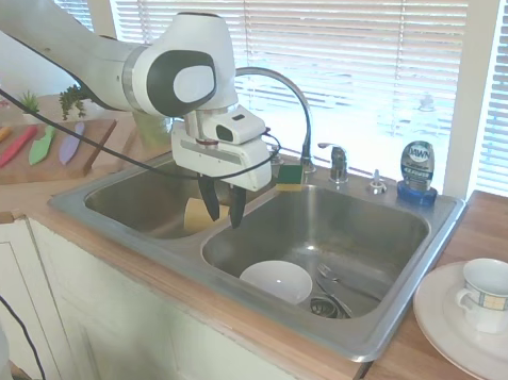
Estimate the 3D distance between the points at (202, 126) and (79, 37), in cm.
19.2
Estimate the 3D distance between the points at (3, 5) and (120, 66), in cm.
17.8
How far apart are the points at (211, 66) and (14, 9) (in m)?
0.235
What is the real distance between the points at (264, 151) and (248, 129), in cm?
4.4
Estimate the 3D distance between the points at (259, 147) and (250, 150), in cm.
1.8
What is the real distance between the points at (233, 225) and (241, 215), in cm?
2.1
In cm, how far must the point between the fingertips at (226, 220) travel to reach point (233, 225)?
3.4
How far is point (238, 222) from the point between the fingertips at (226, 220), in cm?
3.6
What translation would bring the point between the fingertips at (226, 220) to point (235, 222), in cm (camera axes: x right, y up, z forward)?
2.1, 0.0, -3.2
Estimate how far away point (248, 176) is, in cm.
63.3
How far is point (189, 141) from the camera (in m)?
0.700
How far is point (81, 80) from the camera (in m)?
0.559
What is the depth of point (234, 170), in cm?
65.0
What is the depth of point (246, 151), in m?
0.611
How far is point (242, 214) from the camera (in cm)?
72.1
